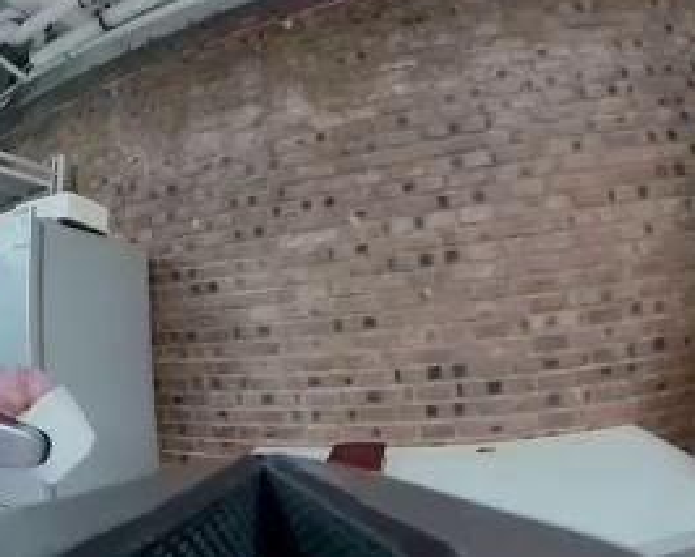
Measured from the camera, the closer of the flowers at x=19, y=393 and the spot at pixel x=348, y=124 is the flowers at x=19, y=393.
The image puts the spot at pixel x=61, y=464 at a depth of 20 cm.
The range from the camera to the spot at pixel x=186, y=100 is 147 cm.
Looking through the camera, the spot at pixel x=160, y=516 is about 7 cm away.
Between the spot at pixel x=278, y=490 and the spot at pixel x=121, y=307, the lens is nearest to the spot at pixel x=278, y=490.
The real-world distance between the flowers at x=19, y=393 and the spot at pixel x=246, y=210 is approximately 122 cm.
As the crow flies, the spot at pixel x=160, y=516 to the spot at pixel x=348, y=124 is 140 cm.
